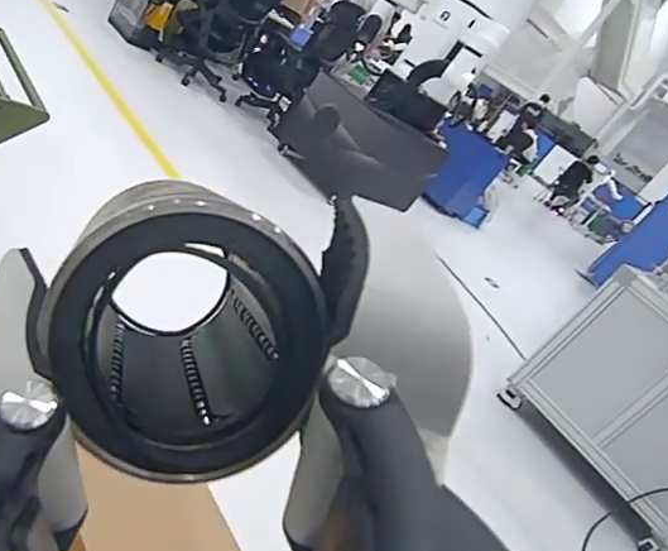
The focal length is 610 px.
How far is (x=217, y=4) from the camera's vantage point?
406.8 centimetres

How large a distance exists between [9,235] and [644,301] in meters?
2.580

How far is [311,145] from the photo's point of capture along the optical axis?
161.99 inches

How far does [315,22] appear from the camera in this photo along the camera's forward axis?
186.38 inches

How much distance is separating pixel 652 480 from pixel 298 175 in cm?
249.8

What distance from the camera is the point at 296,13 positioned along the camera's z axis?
4610 millimetres

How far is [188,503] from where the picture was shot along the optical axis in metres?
0.725

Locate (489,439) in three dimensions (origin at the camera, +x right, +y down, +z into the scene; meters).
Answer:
(0.631, 0.687, 2.728)

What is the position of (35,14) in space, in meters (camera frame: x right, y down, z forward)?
(-1.852, -1.636, 3.436)

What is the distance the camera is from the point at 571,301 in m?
5.682

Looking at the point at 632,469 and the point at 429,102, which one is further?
the point at 429,102

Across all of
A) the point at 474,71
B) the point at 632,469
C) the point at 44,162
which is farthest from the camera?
the point at 474,71

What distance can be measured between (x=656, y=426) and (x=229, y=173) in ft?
7.517

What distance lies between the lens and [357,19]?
4.308 meters

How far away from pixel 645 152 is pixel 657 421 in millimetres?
5892

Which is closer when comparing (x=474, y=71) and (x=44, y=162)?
(x=44, y=162)

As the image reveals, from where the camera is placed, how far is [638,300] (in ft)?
9.397
